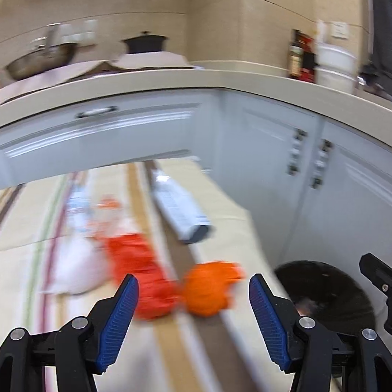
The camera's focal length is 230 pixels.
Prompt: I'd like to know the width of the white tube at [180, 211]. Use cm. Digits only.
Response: 4.1

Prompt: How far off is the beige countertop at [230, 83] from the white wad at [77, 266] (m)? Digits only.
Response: 0.661

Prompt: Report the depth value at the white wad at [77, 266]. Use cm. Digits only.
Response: 17.7

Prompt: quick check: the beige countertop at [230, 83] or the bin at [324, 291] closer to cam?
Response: bin

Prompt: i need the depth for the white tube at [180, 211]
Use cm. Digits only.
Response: 25.7

